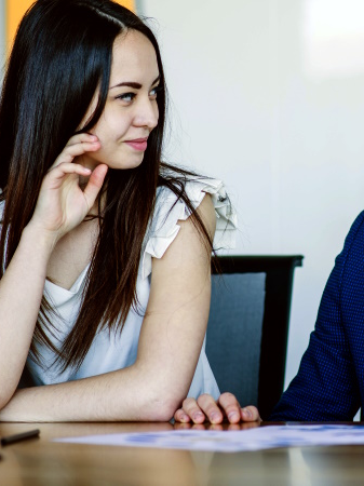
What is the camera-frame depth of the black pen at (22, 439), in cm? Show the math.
Edges: (0, 442), (40, 432)
Real span across the line of sight ≈ 5.6 cm
Apparent span = √((40 − 0)² + (442 − 432)²) = 41 px
Focal length ≈ 940 px
Depth = focal length × real span / apparent span = 940 × 5.6 / 41 = 128.4 cm
